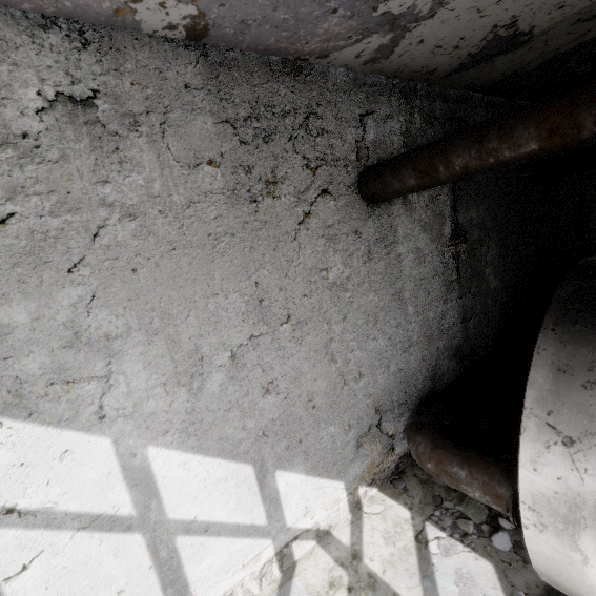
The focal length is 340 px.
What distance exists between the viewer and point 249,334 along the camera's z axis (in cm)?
437

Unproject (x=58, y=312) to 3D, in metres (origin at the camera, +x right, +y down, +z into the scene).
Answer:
(-2.25, 0.14, 3.25)

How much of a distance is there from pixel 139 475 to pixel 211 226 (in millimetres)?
2883

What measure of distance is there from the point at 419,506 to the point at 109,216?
6.00 m

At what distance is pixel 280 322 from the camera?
4623mm

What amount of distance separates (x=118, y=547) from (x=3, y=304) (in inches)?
107

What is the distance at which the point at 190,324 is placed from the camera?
394cm

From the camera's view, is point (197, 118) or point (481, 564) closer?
point (197, 118)

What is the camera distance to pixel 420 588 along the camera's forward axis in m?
4.11

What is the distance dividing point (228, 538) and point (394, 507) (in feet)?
9.03

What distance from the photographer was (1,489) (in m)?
3.04

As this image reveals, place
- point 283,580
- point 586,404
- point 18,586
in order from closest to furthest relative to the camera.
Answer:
point 586,404
point 18,586
point 283,580

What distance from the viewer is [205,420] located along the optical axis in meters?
4.06

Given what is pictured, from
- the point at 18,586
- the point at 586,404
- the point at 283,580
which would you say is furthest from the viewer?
the point at 283,580

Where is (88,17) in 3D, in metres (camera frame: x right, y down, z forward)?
(-1.95, -2.63, 3.29)

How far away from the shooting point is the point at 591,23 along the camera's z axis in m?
5.16

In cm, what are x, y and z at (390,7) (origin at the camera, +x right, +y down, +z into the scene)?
(107, -335, 392)

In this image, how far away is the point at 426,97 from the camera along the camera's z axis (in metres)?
6.32

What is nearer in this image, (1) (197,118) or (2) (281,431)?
(1) (197,118)

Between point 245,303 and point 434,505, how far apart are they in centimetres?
445

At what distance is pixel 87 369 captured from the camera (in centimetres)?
339

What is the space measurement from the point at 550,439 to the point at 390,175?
3728 millimetres
